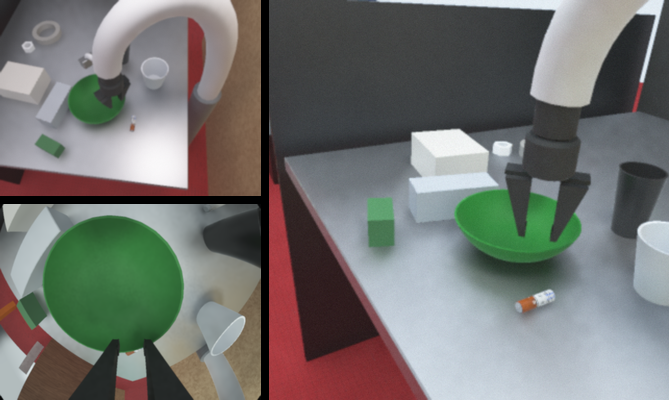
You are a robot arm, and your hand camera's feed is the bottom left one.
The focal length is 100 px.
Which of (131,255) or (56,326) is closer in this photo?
(131,255)

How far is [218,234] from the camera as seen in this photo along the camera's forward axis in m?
0.071

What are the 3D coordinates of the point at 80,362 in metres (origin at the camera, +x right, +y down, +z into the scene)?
(-0.677, 0.814, 1.050)

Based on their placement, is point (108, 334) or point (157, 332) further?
point (108, 334)

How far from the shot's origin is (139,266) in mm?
126

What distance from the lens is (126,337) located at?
0.506ft

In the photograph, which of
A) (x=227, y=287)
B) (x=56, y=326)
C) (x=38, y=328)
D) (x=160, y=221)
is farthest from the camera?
(x=38, y=328)

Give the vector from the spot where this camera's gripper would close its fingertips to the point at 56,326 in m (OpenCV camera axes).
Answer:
(-0.179, 0.005, 0.063)

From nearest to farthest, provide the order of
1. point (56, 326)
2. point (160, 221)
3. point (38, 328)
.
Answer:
point (160, 221), point (56, 326), point (38, 328)

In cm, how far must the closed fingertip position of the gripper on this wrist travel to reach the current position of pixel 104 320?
6.4

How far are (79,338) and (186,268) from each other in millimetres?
204

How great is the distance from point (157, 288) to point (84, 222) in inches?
4.67

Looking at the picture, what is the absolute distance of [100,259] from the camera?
0.125m

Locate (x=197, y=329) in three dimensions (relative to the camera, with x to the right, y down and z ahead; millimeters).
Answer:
(156, 64, 187)

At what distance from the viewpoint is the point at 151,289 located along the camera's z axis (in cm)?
13.6

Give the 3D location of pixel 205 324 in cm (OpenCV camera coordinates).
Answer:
(12.9, 3.8, 13.6)

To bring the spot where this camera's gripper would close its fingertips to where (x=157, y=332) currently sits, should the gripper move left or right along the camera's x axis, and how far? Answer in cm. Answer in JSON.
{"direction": "right", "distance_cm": 3.6}

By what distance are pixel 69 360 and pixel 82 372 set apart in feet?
0.756

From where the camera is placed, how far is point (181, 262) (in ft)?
0.422

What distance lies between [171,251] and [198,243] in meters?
0.088

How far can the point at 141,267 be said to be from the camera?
0.126 metres

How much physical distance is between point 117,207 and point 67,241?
0.275ft

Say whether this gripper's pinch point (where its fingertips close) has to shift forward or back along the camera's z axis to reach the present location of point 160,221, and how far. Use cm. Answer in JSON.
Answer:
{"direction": "back", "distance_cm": 2.1}

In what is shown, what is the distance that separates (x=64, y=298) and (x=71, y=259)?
0.059m

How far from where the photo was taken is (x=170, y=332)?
18.7 cm

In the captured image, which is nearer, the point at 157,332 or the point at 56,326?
the point at 157,332

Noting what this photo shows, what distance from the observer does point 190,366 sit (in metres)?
0.356
